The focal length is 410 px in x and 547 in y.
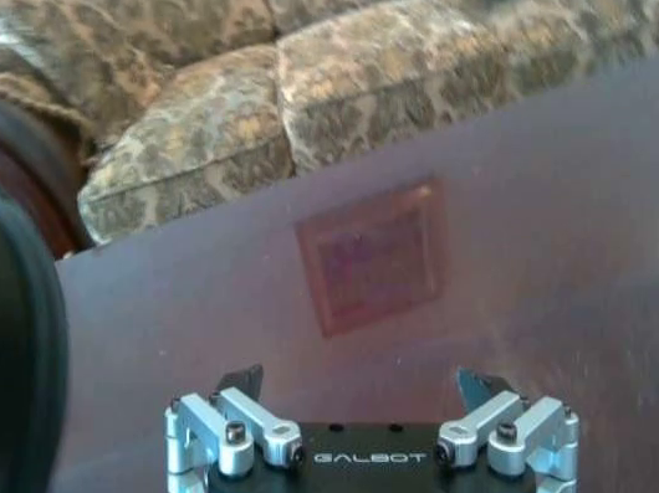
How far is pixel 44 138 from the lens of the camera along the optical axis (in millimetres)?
986

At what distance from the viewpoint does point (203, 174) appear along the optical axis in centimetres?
98.6

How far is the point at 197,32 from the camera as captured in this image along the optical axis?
1414 mm

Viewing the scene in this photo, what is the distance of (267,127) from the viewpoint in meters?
1.004

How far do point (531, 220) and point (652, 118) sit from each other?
24.3cm

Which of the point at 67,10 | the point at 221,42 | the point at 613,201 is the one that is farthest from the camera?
the point at 221,42

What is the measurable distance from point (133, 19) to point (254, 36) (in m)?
0.403

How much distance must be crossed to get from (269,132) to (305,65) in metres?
0.219

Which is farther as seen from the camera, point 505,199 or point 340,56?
point 340,56

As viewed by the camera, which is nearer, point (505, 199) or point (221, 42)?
point (505, 199)

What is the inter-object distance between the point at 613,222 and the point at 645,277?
2.75 inches

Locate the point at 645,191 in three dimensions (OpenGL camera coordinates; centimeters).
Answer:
(35.7, 4.6, -44.6)

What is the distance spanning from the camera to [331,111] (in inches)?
38.34

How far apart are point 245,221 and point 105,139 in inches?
27.39

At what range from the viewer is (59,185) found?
1020mm

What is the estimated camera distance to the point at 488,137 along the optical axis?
597 mm

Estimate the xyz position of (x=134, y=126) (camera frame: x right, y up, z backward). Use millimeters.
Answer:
(-528, 246, -1103)

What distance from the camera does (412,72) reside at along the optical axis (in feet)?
3.185

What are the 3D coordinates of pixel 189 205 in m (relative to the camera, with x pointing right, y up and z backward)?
(-0.348, 0.077, -1.013)

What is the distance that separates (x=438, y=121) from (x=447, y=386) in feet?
2.480

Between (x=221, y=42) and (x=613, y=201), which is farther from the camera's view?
(x=221, y=42)

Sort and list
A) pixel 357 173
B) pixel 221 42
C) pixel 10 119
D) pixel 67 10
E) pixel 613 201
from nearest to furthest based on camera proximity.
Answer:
pixel 613 201
pixel 357 173
pixel 10 119
pixel 67 10
pixel 221 42

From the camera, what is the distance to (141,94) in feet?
3.912
